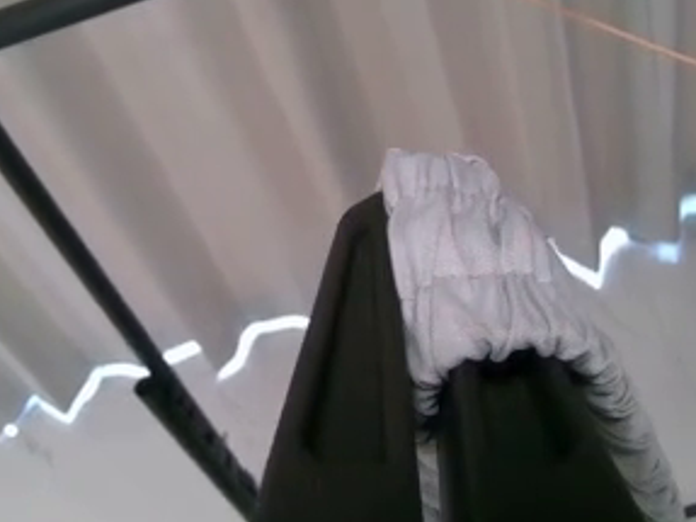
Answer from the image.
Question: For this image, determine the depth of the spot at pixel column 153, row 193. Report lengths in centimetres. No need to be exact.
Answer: 147 centimetres

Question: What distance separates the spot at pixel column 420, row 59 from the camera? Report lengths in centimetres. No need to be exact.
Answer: 133 centimetres

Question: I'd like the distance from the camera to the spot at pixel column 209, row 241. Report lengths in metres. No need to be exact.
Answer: 1.59 metres

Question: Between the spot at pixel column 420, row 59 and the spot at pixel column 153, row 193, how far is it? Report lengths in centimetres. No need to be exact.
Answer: 55 centimetres

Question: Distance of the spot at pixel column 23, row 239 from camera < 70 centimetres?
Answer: Nope

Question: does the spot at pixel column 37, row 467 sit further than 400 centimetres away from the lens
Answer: Nope

